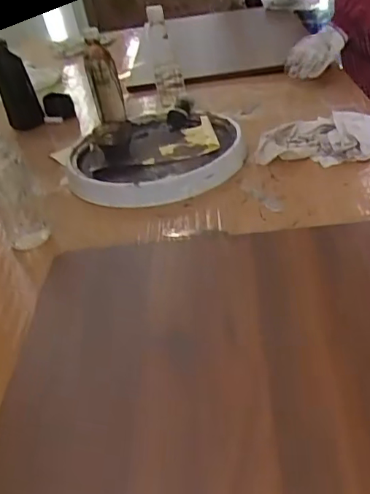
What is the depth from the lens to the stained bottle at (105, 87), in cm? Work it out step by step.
Edges: (94, 40), (117, 122)
Physical size across the view ≈ 17.2 cm
Apparent size = √((117 - 94)² + (122 - 40)²) = 85 px
Focal length ≈ 540 px
Depth = focal length × physical size / apparent size = 540 × 17.2 / 85 = 109.3 cm
